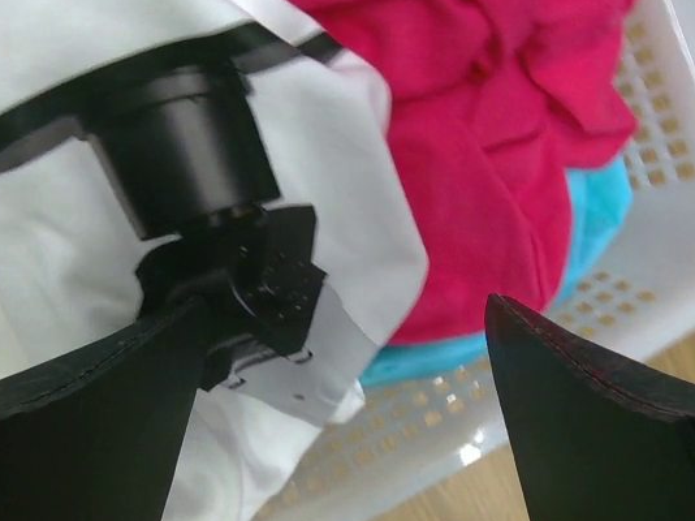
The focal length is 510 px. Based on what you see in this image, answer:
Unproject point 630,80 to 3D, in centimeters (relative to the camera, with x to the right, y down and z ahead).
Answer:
(12.1, -7.7, 21.0)

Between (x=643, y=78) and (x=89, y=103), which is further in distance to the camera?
(x=643, y=78)

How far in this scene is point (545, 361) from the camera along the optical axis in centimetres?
10.2

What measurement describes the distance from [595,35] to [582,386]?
121 millimetres

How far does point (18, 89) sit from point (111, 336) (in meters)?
0.056

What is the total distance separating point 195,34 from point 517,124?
10.4 centimetres

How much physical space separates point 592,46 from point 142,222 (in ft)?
0.478

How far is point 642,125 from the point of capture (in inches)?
8.46

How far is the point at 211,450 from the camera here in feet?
0.548

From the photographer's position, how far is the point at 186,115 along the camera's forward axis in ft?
0.362

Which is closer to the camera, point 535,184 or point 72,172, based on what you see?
point 72,172

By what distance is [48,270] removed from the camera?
0.415 feet

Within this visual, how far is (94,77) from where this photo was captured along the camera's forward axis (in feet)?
0.350

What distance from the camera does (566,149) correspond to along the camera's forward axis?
0.597 feet

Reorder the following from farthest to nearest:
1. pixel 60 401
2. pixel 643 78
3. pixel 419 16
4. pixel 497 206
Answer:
pixel 643 78 → pixel 497 206 → pixel 419 16 → pixel 60 401

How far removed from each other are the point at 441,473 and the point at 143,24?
0.168 metres

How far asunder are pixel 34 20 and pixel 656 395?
133 mm

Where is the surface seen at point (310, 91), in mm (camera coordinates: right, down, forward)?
(-8, -38, 115)

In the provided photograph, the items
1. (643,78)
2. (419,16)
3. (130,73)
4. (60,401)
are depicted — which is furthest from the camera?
(643,78)

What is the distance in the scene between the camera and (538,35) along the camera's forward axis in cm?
14.6

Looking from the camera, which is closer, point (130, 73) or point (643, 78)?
point (130, 73)

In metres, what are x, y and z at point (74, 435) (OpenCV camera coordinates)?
(-0.045, 0.029, 0.085)

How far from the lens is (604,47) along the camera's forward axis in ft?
0.533
